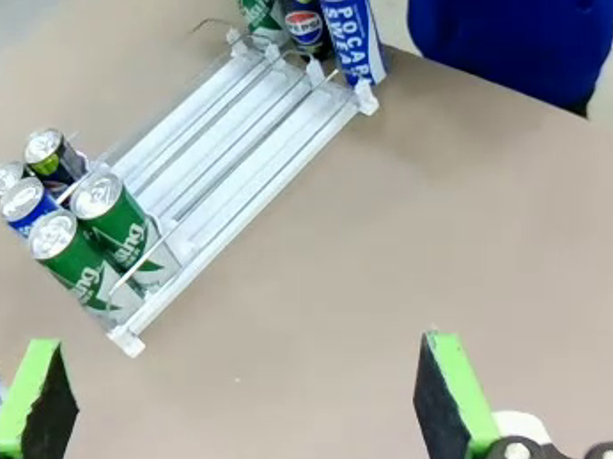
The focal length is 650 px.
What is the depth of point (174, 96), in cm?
84.6
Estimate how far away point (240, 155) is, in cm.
72.5
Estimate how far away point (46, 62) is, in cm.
103.4
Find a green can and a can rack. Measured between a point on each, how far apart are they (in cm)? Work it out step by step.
Green can: at (105, 206), depth ~ 54.2 cm
Can rack: at (211, 162), depth ~ 73.4 cm
Offset in the image plane ~ 8.5 cm
Depth offset = 73.4 - 54.2 = 19.2 cm
Distance = sqrt(offset in the image plane**2 + depth offset**2) = sqrt(8.5**2 + 19.2**2) = 21.0 cm
